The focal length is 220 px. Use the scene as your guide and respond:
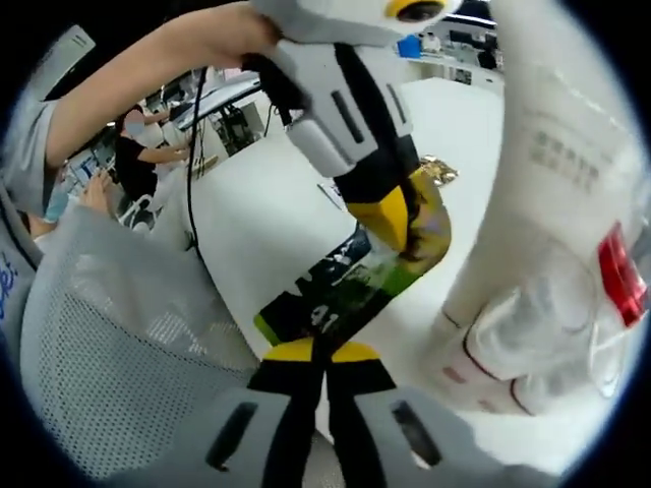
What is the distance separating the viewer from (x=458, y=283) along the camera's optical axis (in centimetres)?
9.2

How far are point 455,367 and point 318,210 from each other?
0.197m

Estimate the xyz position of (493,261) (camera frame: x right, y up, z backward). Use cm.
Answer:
(6.3, -0.7, -6.0)

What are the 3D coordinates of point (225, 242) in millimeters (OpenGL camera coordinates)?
(-116, 0, -234)

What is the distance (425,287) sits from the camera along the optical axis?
154 millimetres

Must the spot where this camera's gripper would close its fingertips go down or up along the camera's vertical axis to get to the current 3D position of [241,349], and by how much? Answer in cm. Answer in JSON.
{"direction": "down", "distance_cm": 3.5}

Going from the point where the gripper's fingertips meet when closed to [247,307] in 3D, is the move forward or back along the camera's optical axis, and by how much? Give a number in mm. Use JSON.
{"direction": "forward", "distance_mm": 47}

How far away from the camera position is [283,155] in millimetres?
340

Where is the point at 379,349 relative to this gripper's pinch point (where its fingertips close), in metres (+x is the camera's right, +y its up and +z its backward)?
(0.028, -0.019, -0.006)

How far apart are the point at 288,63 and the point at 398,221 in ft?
0.301

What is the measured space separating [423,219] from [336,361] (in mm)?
88

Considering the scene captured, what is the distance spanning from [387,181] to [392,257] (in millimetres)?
56

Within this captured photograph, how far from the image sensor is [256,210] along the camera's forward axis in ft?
0.843

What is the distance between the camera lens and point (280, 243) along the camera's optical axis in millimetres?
215

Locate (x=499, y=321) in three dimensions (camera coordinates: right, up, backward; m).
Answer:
(0.052, -0.023, -0.044)

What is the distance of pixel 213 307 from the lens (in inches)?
7.33

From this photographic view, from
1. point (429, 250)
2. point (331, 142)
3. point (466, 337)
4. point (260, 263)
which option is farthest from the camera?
point (260, 263)

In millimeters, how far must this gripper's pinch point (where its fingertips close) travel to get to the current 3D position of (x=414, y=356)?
57

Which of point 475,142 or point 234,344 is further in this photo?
point 475,142

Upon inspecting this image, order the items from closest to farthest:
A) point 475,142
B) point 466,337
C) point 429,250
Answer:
point 466,337 < point 429,250 < point 475,142

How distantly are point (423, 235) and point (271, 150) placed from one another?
338 mm

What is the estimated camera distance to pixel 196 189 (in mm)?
346

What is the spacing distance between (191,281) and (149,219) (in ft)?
4.057

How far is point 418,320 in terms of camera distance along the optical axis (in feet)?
0.455

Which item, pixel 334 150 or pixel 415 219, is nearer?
pixel 334 150

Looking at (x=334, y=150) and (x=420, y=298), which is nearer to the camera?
(x=334, y=150)

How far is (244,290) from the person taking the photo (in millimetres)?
187
